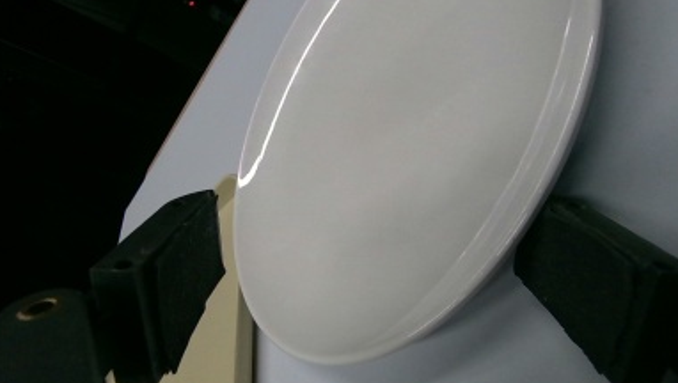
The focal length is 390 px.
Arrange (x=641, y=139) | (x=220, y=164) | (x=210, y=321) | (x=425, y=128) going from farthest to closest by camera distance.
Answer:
(x=220, y=164), (x=210, y=321), (x=425, y=128), (x=641, y=139)

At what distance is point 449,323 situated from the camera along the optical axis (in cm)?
11.5

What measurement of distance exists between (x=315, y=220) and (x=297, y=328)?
52 mm

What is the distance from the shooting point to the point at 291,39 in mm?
234

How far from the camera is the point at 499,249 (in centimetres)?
8.7

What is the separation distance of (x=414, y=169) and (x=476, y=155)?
2.6 cm

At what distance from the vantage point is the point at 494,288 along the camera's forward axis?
0.353 ft

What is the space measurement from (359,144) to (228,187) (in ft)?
0.453

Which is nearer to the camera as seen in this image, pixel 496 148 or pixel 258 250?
pixel 496 148

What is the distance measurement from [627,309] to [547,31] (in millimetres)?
85

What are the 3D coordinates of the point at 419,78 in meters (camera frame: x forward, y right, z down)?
(0.151, 0.031, -0.044)

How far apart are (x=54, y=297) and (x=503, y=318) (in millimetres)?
102

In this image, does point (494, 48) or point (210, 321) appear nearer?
point (494, 48)

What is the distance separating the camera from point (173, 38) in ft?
4.610

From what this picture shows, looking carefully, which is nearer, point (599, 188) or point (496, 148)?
point (599, 188)

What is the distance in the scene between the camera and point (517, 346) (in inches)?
3.84

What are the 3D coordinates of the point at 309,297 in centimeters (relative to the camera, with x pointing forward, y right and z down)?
(16.2, -1.2, 4.5)

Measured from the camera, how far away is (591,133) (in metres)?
0.100

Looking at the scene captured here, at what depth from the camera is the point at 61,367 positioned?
5.2 centimetres

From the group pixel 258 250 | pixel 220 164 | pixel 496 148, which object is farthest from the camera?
pixel 220 164

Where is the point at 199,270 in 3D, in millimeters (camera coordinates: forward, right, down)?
(88, -32, 18)

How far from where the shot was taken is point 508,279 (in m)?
0.105
